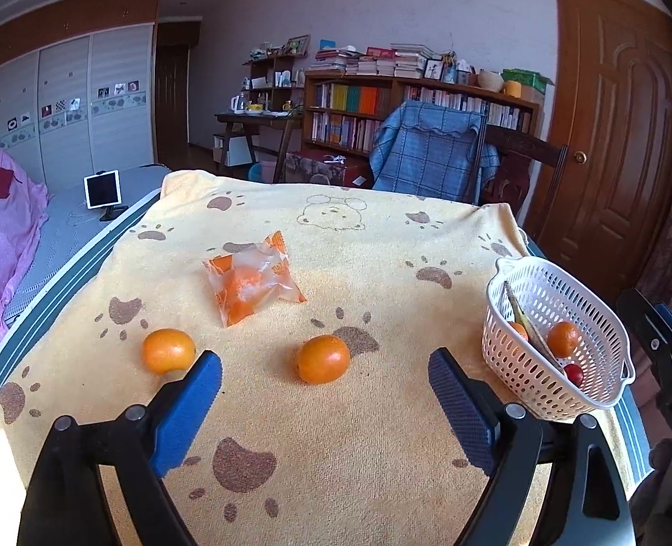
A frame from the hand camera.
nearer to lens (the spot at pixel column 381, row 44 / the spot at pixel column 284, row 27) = spot at pixel column 381, row 44
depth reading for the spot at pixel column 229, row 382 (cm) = 21
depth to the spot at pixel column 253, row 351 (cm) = 23
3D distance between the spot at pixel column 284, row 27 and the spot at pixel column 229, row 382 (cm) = 312
